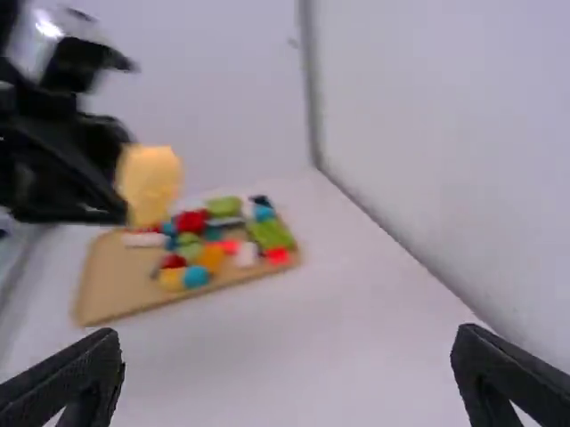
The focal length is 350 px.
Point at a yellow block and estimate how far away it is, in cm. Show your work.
Pixel: (149, 171)
Endpoints: (144, 226), (151, 147)
Size in the image = √((151 − 144)² + (226 − 147)²) = 79 px
Actual size ≈ 5.1 cm
Depth = focal length × actual size ÷ size in the image = 350 × 5.1 ÷ 79 = 22.6 cm
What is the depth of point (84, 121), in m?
0.252
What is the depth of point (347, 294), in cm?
52.7
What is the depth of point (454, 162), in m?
0.477
